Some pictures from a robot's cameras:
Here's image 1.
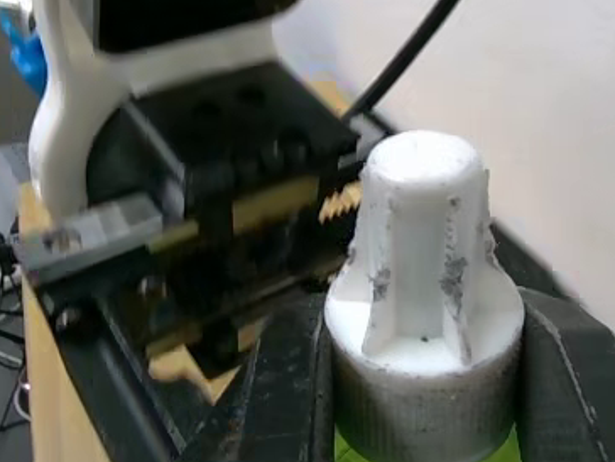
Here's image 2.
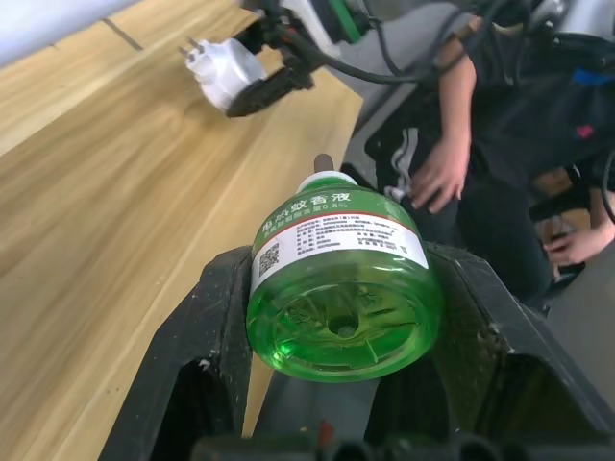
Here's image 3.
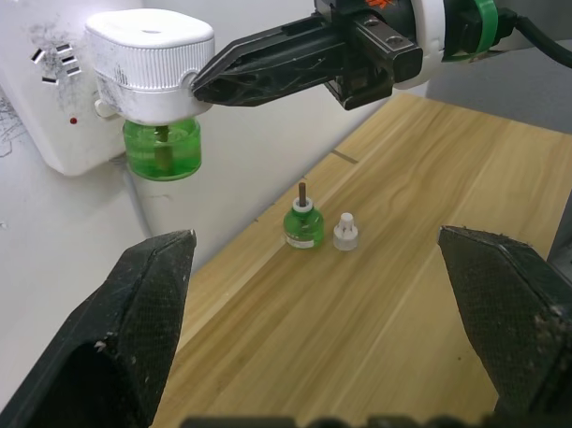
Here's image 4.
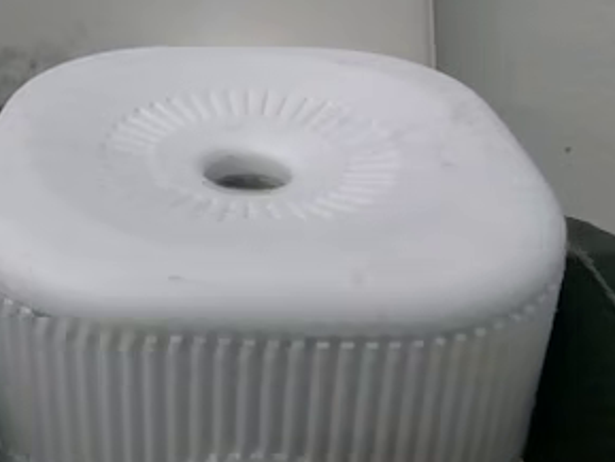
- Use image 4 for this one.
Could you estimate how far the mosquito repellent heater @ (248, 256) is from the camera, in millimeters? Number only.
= 68
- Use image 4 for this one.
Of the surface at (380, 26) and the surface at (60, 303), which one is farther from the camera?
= surface at (380, 26)
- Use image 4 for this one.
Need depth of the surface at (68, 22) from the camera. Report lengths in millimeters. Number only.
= 114
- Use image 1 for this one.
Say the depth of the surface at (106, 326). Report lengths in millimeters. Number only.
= 128
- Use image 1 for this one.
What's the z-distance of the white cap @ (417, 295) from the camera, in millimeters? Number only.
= 77
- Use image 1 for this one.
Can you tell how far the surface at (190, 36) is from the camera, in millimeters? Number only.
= 123
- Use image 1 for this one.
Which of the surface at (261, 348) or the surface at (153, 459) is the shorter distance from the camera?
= surface at (261, 348)
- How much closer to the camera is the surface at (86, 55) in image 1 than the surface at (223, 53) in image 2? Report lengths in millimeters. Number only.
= 191
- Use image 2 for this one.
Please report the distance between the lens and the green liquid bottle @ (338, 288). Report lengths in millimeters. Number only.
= 72
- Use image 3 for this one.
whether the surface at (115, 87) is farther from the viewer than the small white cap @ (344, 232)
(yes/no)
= No.
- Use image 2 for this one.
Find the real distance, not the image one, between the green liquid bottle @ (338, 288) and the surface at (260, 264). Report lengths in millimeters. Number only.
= 18
